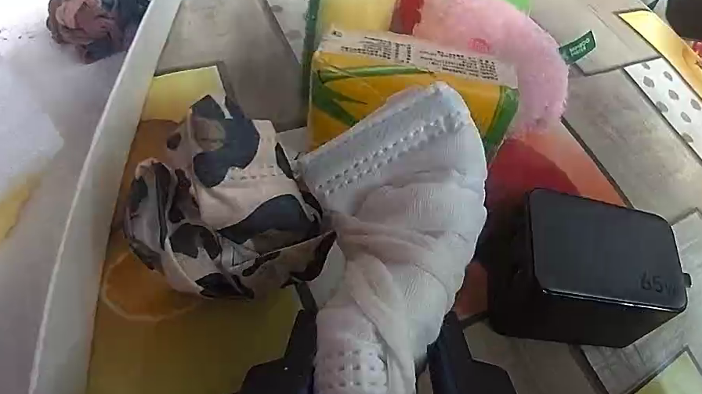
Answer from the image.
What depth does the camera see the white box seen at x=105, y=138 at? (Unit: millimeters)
The depth is 144 mm.
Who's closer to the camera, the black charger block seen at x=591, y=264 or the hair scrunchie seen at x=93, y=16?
That's the black charger block.
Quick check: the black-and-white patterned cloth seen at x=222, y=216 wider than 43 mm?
Yes
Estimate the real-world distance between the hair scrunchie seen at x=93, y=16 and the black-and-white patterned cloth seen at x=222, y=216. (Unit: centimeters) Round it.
Estimated: 15 cm.
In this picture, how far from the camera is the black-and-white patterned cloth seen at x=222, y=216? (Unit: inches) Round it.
Around 5 in.
